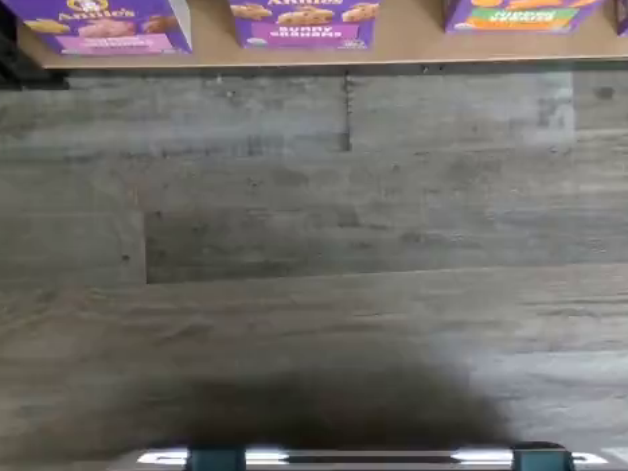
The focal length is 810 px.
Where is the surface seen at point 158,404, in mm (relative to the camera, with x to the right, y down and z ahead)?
(-178, 193, 923)

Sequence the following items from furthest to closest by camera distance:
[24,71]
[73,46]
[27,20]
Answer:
1. [24,71]
2. [73,46]
3. [27,20]

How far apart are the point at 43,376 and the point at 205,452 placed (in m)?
0.437

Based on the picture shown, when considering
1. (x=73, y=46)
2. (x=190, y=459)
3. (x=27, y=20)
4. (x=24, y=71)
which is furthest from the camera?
(x=24, y=71)

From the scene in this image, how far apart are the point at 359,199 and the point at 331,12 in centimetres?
23.8

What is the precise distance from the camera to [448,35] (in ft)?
2.933

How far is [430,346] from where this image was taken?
3.042 ft

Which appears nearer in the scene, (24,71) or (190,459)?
(190,459)

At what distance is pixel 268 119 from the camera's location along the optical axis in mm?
955

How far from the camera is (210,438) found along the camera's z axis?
0.919 m

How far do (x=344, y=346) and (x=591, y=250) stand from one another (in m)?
0.307

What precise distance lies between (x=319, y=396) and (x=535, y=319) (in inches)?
10.47

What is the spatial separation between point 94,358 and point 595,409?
57.7 centimetres

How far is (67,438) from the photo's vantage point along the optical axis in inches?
36.24

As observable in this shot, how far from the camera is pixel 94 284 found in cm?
93.6

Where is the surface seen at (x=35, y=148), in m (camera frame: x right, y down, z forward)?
(-0.320, -0.099, 0.952)

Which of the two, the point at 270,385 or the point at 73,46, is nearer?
the point at 73,46

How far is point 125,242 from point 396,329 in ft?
1.074

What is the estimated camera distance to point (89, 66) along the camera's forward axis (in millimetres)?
892

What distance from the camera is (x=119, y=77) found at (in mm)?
961

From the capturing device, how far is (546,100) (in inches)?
37.73

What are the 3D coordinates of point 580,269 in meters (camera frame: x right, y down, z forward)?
(0.310, 0.040, 0.937)
